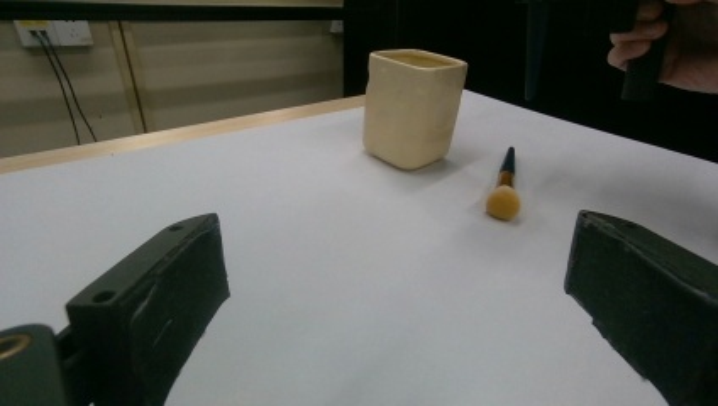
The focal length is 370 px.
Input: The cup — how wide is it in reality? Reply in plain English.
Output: Something like 9.4 centimeters.
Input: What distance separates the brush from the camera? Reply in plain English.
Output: Roughly 31.9 centimeters.
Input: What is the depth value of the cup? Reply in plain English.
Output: Close to 33.8 centimeters.
